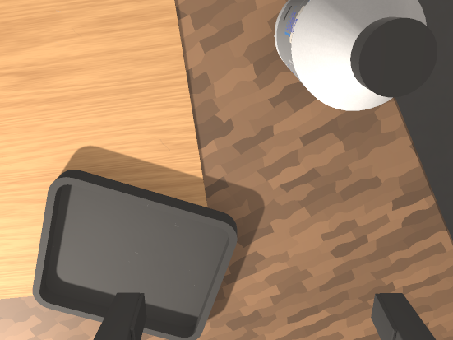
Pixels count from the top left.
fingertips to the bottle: Right by 4.0 centimeters; up by 7.4 centimeters; forward by 8.2 centimeters.
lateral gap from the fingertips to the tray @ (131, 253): Left by 10.2 centimeters.
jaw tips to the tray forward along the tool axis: 22.3 centimeters.
